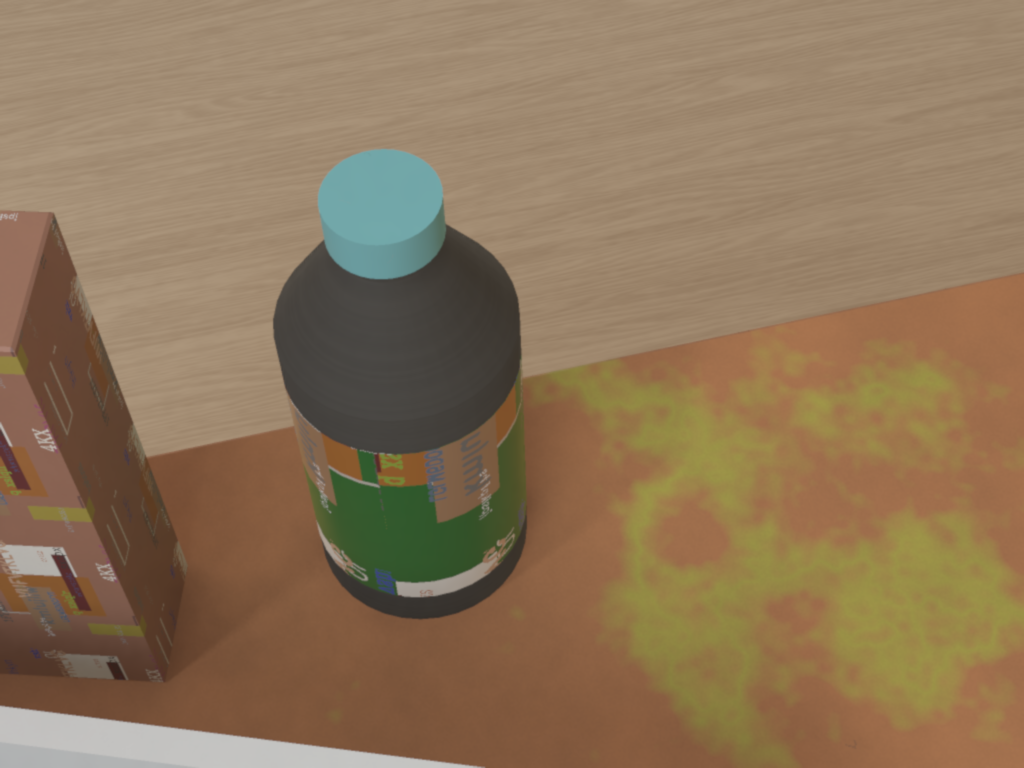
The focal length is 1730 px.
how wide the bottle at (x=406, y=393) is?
63 millimetres
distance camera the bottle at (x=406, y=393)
433 millimetres
